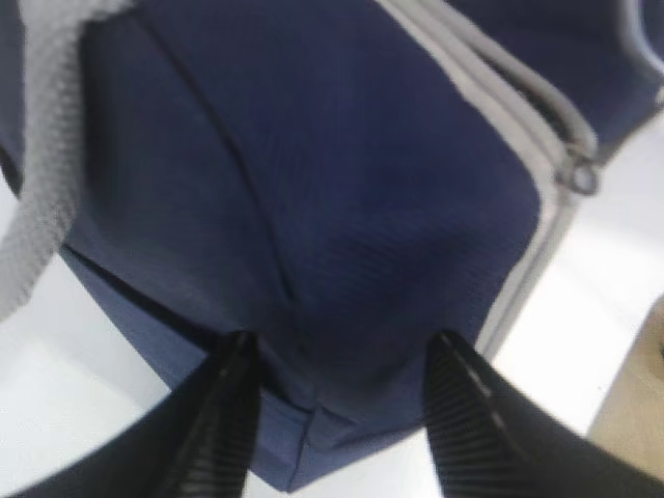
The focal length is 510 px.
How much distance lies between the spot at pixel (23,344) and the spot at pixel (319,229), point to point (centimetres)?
22.1 cm
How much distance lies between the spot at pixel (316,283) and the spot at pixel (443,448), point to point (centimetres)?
4.1 cm
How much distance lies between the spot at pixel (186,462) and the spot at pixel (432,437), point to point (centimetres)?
5.3 cm
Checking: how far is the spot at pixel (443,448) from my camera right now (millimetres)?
100 mm
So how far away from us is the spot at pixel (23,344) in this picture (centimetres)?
25.0 cm
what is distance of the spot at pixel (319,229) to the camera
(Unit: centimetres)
9.5 cm
